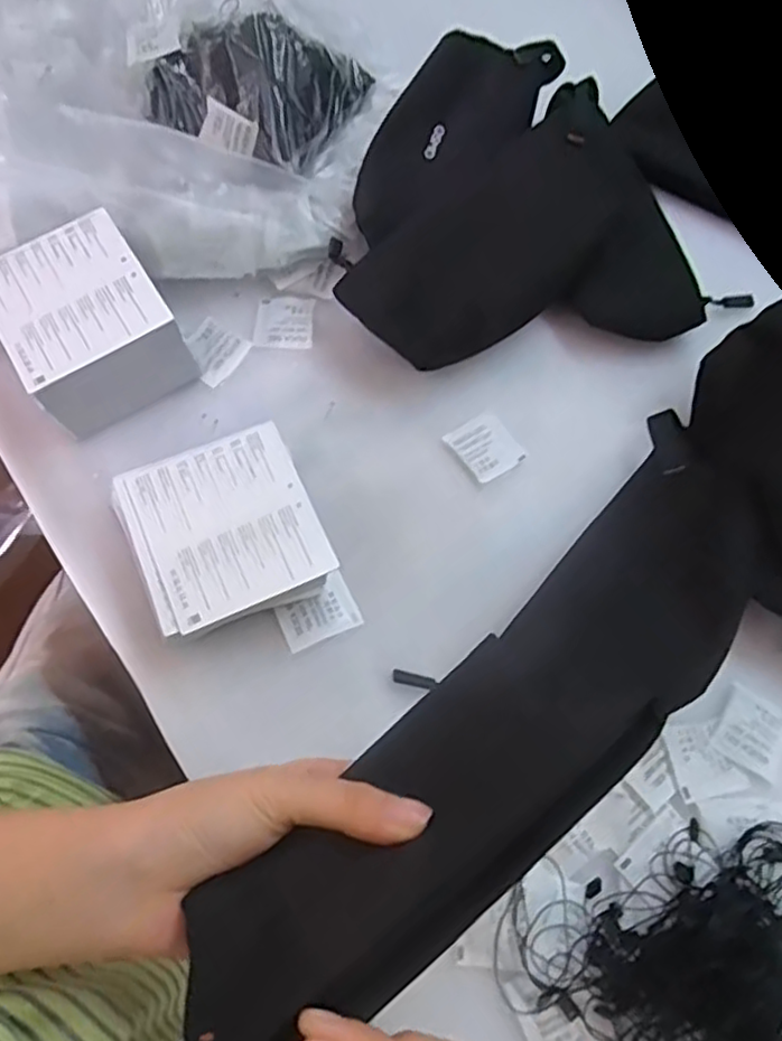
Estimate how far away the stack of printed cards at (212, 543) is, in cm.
40.7
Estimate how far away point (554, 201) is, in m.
0.456
